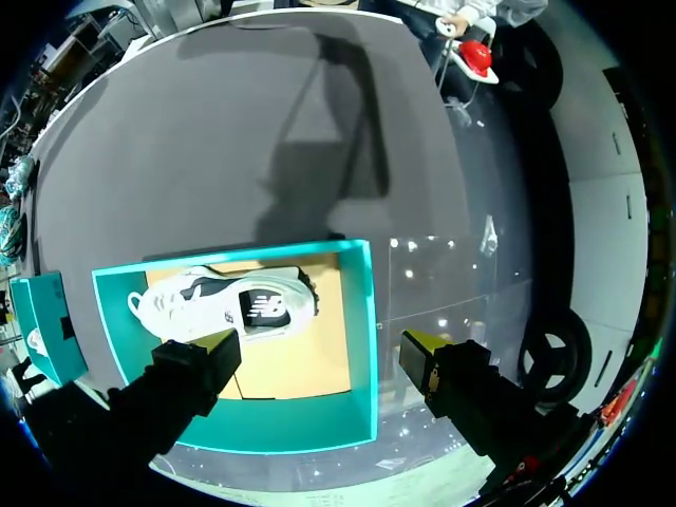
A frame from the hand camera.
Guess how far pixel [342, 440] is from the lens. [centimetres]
24.3 cm

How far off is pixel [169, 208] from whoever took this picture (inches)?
12.3 in

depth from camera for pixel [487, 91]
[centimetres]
126.0 cm

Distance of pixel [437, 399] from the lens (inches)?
2.7 in

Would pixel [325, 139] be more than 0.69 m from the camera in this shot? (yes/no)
no

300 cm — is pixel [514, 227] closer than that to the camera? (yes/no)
yes

